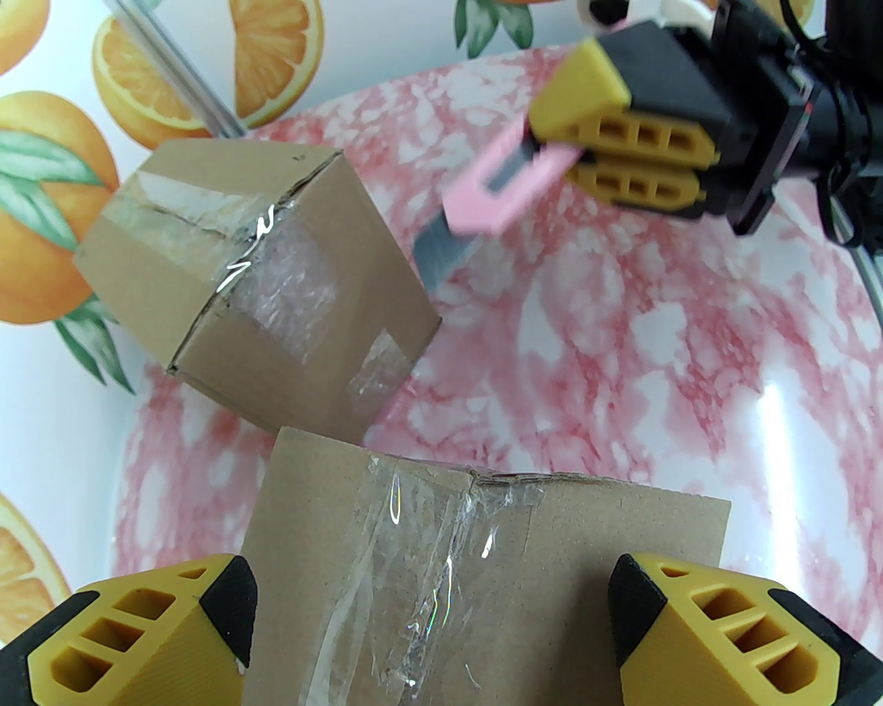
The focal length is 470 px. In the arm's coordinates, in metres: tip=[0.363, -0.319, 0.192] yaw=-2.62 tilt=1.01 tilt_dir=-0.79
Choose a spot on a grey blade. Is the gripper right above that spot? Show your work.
Grey blade: at (437, 253)
Going straight down, the gripper lands at: (442, 571)
Gap right in the image ≈ 0.005 m
Gap up in the image ≈ 0.095 m
Image right, in the arm's axes = (cos(yaw), sin(yaw)) = (cos(-2.62), sin(-2.62)) = (-0.867, -0.498)
Image up, in the arm's axes = (-sin(yaw), cos(yaw)) = (0.498, -0.867)
Move = gap right · image right + gap up · image up = 0.005 · (-0.867, -0.498) + 0.095 · (0.498, -0.867) = (0.043, -0.085) m
New position = tip + move = (0.363, -0.319) + (0.043, -0.085) = (0.406, -0.404) m
Length of the move = √(0.043² + (-0.085)²) = 0.095 m
Lined up (within 0.02 m)? 0.095 ≥ 0.02, so no
